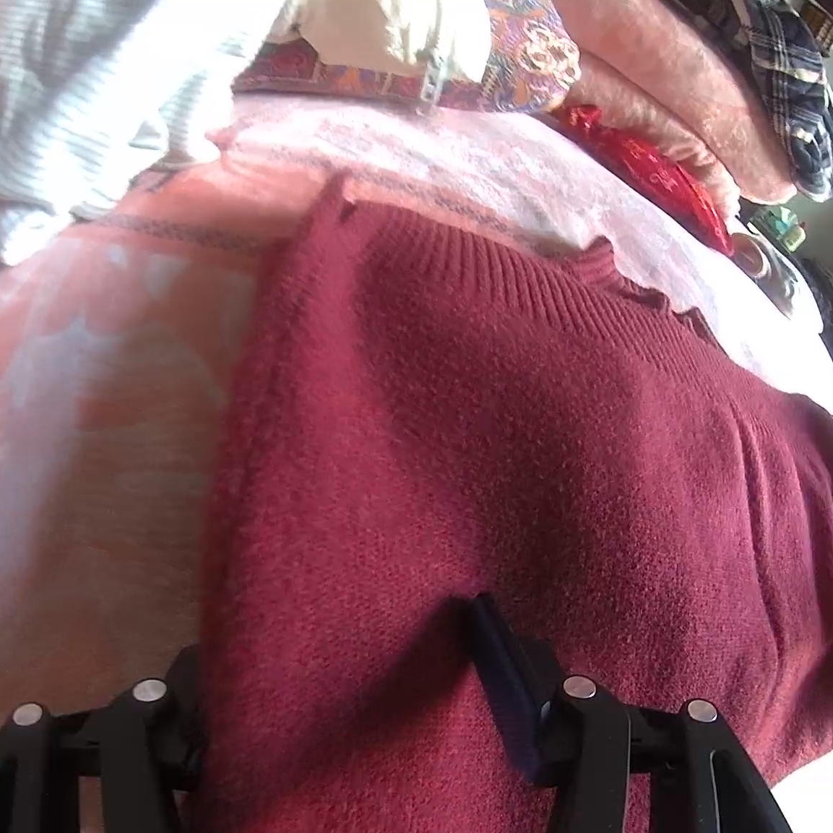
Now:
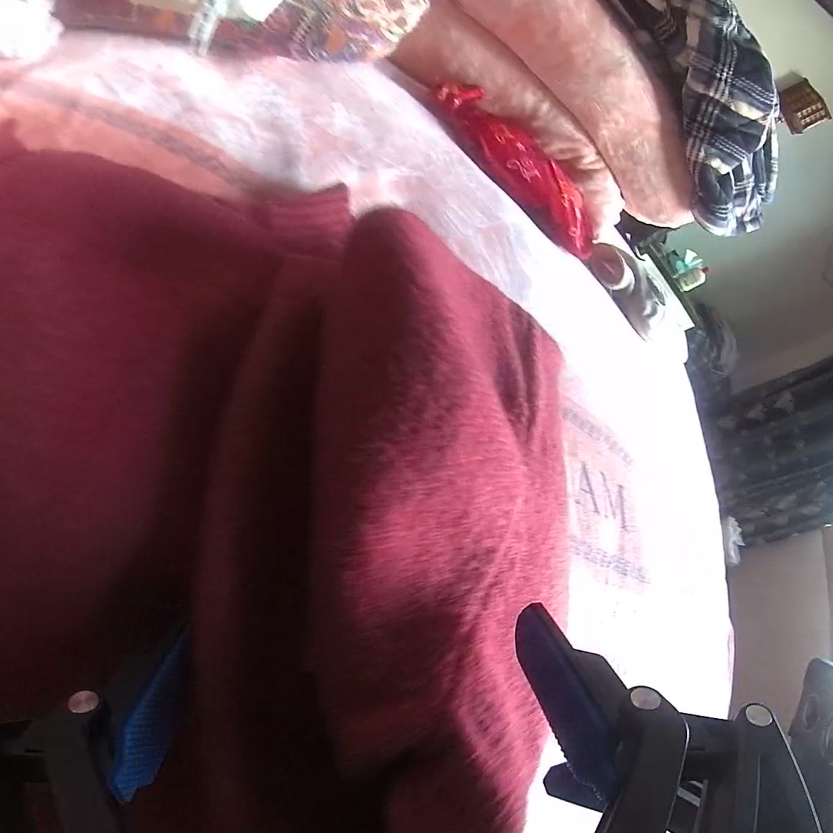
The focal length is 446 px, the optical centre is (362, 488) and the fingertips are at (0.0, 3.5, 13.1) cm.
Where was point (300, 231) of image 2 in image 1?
[600, 284]
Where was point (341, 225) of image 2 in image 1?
[616, 273]
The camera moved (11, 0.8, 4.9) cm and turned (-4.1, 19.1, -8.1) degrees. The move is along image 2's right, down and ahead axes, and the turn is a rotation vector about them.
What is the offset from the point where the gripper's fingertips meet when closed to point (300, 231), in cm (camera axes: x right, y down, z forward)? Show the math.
Match in image 1: (600, 284)
Lens distortion: too large to triangulate
Depth ≈ 19.6 cm
Right of the camera ≈ -3.1 cm
Down from the camera ≈ -12.9 cm
Offset = (right, down, depth) − fingertips = (-3.1, -12.9, 19.6) − (0.0, 3.5, 13.1) = (-3.1, -16.4, 6.5) cm
Between the fingers? no
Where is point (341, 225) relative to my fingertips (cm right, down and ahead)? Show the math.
Match in image 1: (616, 273)
Lens distortion: too large to triangulate
Depth ≈ 21.2 cm
Right of the camera ≈ -1.2 cm
Down from the camera ≈ -14.3 cm
Offset = (right, down, depth) − fingertips = (-1.2, -14.3, 21.2) − (0.0, 3.5, 13.1) = (-1.2, -17.8, 8.1) cm
Between the fingers? no
